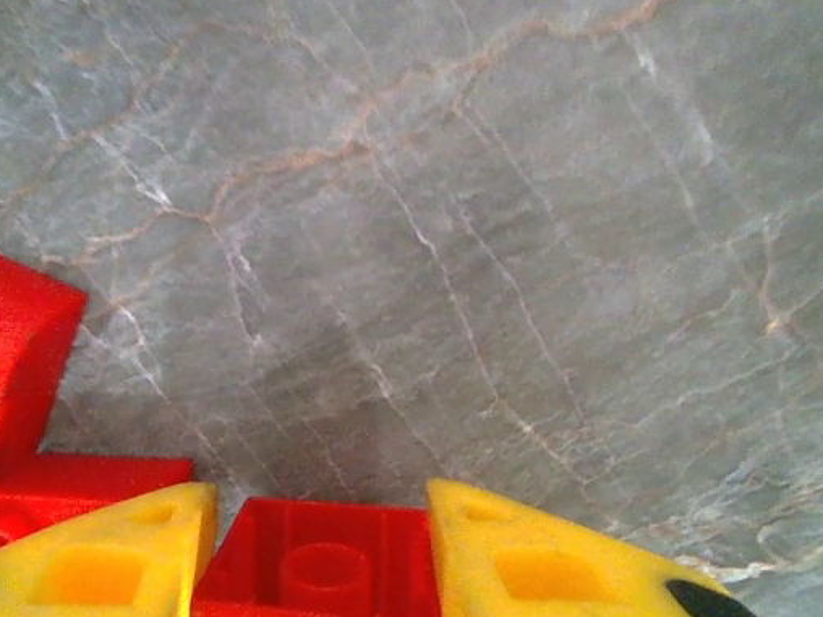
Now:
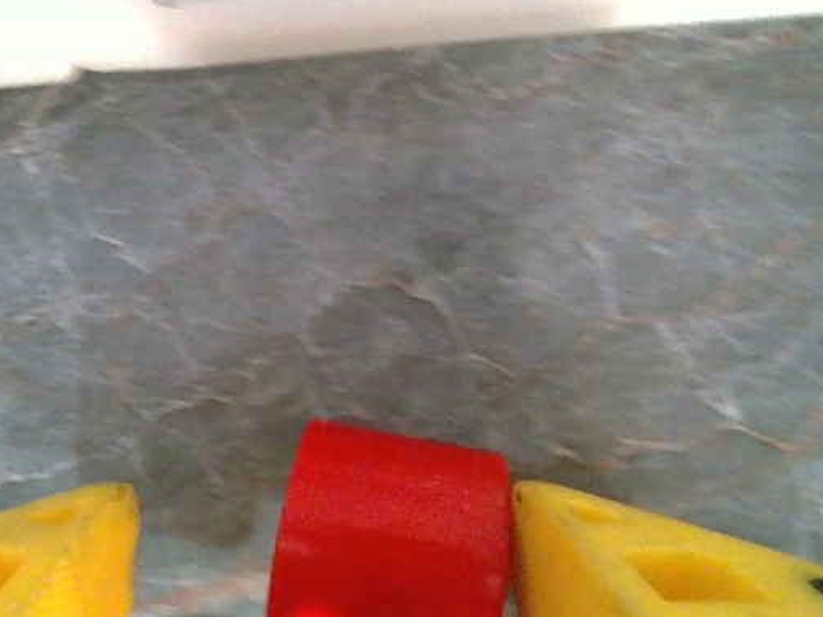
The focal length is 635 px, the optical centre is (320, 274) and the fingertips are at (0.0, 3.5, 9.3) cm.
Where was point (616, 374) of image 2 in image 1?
[75, 185]
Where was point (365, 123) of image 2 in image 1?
out of view
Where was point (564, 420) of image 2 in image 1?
[46, 231]
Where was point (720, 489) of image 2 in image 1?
[165, 264]
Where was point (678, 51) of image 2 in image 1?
out of view
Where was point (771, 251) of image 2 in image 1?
[166, 57]
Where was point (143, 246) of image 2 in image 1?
out of view
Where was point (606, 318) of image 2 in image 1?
[59, 140]
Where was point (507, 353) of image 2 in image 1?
out of view
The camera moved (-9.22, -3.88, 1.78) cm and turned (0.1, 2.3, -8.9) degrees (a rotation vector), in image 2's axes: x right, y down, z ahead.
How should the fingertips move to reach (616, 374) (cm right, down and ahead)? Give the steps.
Same point in image 1: (75, 185)
Lens distortion: small
Without the rotation = (75, 185) rotated by (-0.1, -2.3, 8.9) degrees = (62, 145)
Disparity in x = 62 - 616 = -554 px
Pixels from centre = 62 - 320 = -258 px
Depth = (focal length * move right - pixels from centre * move ahead) / disparity = (635 * (-9.22) - (-258) * 1.78) / (-554) = (-5854.7 - (-459.24)) / (-554) = -5395.46 / (-554) = 9.7 cm
Right of the camera = (x - centre x) * depth / focal length = (616 - 320) * 9.7 / 635 = 4.5 cm
Down from the camera = (y - centre y) * depth / focal length = (374 - 274) * 9.7 / 635 = 1.5 cm
Offset = (right, down, depth) - fingertips = (4.5, 1.5, 9.7) - (0.0, 3.5, 9.3) = (4.5, -2.0, 0.4) cm
Would the fingertips close on that exact spot? maybe
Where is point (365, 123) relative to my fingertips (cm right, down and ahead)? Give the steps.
Same point in image 1: out of view, so can't triangulate
Depth by eye ≈ 10.1 cm
Right of the camera = (x - centre x) * depth / focal length = (365 - 320) * 10.1 / 635 = 0.7 cm
Down from the camera = (y - centre y) * depth / focal length = (123 - 274) * 10.1 / 635 = -2.4 cm
Offset = (right, down, depth) - fingertips = (0.7, -2.4, 10.1) - (0.0, 3.5, 9.3) = (0.7, -5.9, 0.8) cm
Would the fingertips close on that exact spot? no
